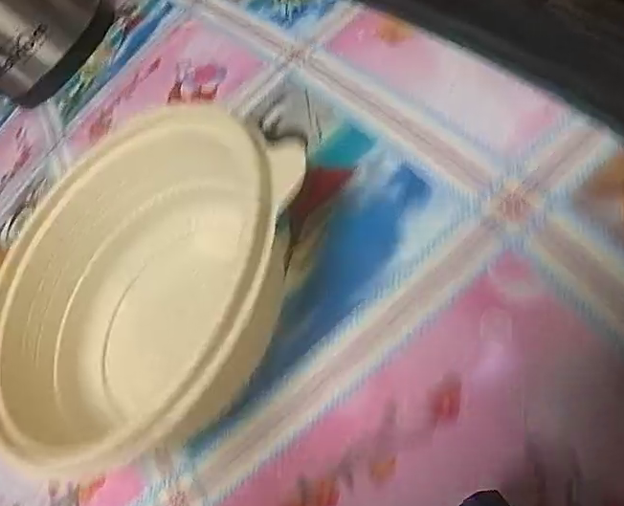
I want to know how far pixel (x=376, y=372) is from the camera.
0.172 m
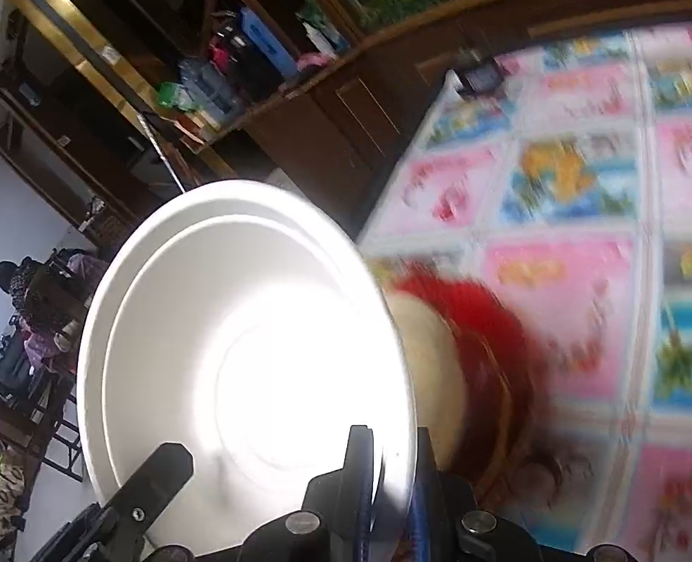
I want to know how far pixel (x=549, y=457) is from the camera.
0.212 m
